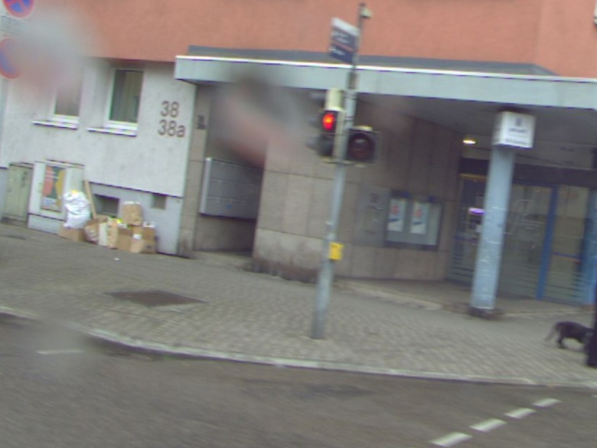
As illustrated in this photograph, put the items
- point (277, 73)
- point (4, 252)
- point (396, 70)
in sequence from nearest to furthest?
point (396, 70) < point (277, 73) < point (4, 252)

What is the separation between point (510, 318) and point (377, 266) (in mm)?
2985

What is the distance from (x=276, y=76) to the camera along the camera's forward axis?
13.1m

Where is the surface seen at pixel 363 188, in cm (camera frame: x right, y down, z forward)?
(119, -61, 1350)

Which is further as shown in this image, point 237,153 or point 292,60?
point 237,153

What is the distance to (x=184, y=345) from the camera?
29.2ft

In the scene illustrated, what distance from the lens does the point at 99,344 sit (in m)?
8.57

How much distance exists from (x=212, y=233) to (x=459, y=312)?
18.5 ft

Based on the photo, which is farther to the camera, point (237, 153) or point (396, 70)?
point (237, 153)

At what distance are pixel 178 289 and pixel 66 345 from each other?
3603 millimetres

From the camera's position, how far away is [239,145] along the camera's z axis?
15584mm

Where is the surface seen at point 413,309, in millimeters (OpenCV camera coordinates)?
(1888, 1342, 12199)

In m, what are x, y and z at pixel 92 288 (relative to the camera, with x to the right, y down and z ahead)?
(-2.88, 0.89, 11.49)

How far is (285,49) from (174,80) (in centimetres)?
285

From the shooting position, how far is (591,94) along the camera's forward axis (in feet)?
32.7

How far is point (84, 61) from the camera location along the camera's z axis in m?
16.4

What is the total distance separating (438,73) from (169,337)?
566 cm

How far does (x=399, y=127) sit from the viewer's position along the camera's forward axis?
14.0m

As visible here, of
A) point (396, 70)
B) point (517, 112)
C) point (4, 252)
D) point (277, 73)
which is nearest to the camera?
point (517, 112)

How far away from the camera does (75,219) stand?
1616cm

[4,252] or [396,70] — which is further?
[4,252]

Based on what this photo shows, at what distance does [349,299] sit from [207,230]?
3.67 m

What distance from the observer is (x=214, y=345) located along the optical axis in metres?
8.97
